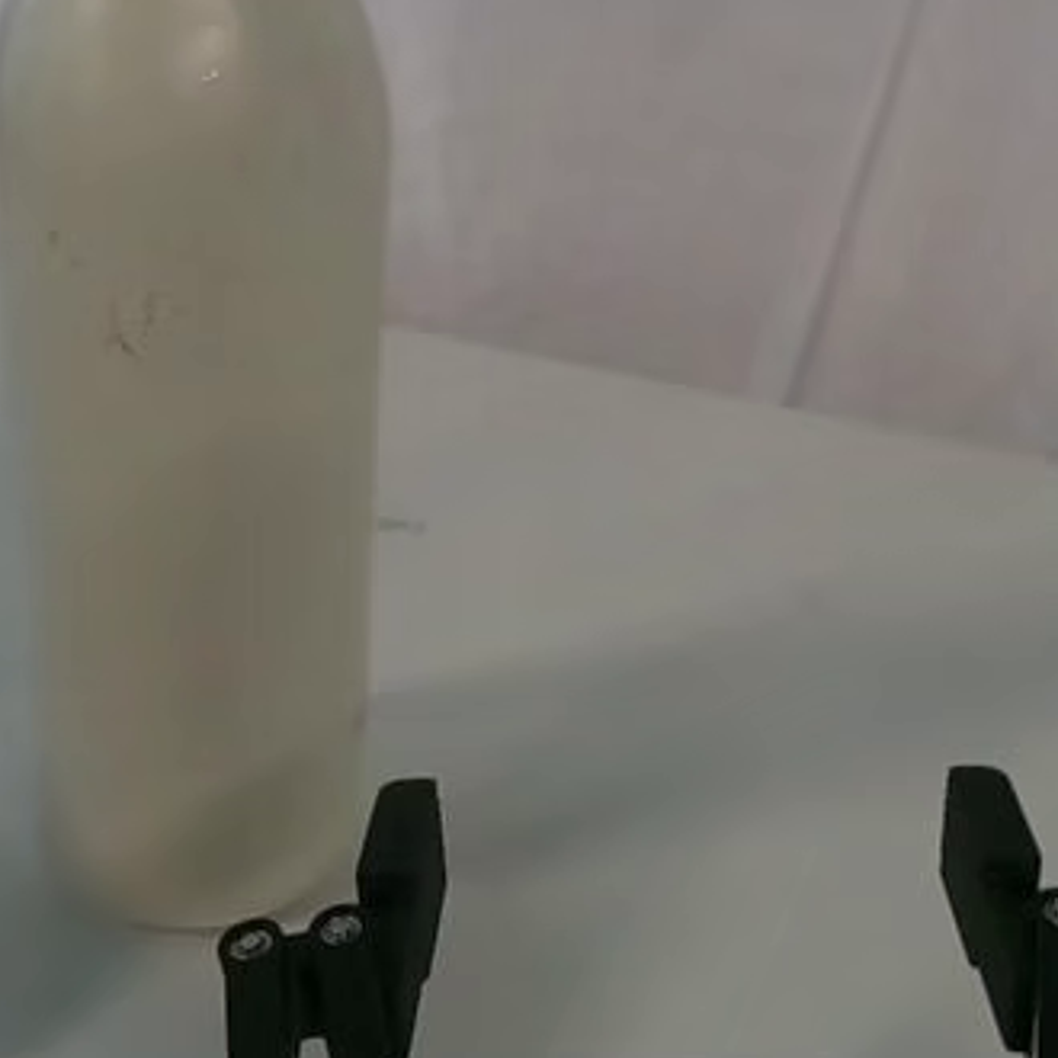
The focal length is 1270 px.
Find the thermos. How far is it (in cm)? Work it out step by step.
Pixel: (184, 351)
Opposite edges: (1, 291), (379, 291)
Span in pixels = 379 - 1 = 378 px
Real span: about 6.0 cm
Distance from the camera = focal length * real span / span in pixels = 1270 * 6.0 / 378 = 20.2 cm
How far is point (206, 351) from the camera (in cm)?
19.9
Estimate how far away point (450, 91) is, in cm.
58.4
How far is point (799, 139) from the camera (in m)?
0.549
